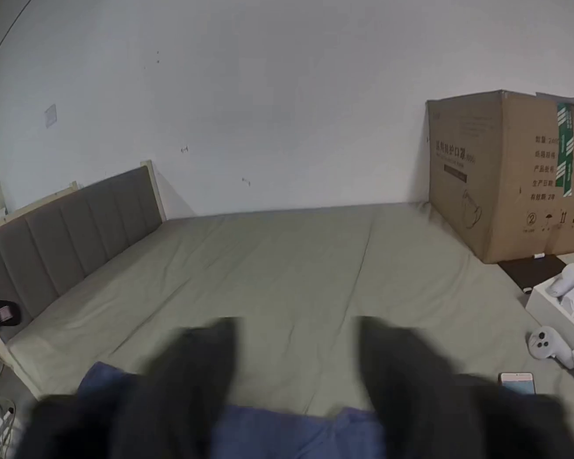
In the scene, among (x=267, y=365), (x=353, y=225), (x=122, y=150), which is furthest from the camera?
(x=122, y=150)

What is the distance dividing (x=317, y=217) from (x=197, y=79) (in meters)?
0.933

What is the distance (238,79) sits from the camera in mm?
1051

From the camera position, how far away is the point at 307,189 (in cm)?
121.9

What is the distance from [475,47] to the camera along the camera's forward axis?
743 mm

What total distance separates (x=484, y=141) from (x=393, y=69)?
0.609 meters

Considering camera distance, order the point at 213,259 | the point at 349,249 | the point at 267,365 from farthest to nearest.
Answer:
the point at 213,259 > the point at 349,249 > the point at 267,365

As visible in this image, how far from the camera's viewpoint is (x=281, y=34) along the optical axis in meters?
0.926

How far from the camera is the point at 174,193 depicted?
4.498 feet

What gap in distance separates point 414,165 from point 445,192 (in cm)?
25.2

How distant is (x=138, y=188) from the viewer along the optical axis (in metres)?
1.203

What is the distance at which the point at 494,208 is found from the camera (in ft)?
1.729

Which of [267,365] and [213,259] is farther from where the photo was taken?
[213,259]

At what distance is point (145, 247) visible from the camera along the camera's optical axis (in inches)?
41.78

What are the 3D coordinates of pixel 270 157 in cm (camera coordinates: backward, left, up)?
(-118.9, 8.4, 35.2)

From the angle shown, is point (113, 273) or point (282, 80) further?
point (282, 80)

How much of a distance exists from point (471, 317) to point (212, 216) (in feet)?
4.125

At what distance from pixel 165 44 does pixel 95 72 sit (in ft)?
2.071

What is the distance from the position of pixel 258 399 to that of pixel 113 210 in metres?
1.095

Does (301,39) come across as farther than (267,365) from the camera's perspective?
Yes

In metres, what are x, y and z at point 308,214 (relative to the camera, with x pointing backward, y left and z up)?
(-1.145, -0.100, 0.068)

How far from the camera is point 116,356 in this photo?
0.454m

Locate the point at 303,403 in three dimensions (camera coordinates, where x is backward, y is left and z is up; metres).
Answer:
(-0.349, -0.026, -0.288)
